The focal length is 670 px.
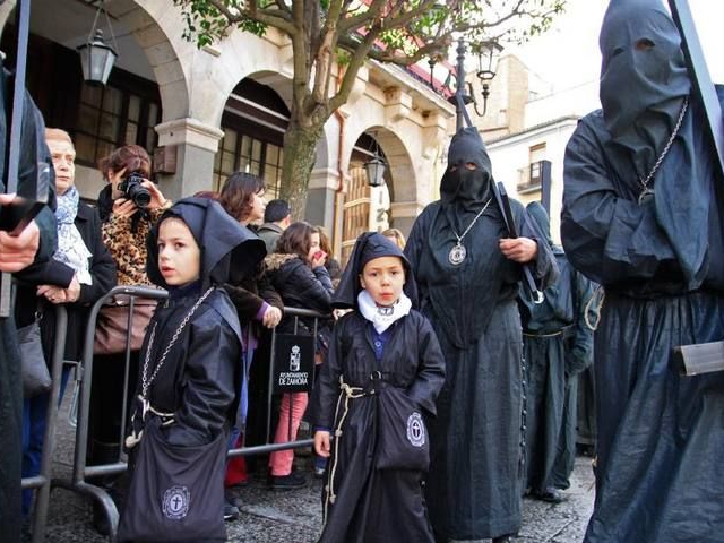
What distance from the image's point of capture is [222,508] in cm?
255

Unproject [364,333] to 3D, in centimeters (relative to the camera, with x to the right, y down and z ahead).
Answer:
(1, 31, 335)

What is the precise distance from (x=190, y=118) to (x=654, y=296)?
8.52 meters

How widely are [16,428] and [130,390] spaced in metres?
1.85

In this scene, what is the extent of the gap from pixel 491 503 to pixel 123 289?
2248 millimetres

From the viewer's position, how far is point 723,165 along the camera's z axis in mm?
2249

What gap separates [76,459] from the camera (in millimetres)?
3400

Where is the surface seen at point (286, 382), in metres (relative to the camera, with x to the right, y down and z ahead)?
(-0.53, 0.79, 4.71)

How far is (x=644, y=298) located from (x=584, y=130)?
0.74 meters

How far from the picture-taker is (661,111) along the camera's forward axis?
2.39 m

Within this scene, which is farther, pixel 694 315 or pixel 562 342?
pixel 562 342

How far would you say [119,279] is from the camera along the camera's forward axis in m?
4.12

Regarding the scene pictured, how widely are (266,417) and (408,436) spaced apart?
2.11 metres

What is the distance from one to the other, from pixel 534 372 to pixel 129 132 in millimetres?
8975

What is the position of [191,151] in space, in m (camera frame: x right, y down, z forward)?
(-2.51, -1.78, 9.82)

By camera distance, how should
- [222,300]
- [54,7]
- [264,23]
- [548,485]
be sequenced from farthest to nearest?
[54,7], [264,23], [548,485], [222,300]

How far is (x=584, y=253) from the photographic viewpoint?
99.7 inches

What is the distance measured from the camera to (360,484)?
3.09 m

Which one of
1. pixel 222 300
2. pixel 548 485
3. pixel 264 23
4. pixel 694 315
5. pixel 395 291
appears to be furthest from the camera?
pixel 264 23

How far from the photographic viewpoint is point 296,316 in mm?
4965

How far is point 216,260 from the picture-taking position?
8.97 feet

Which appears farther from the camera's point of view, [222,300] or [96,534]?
[96,534]
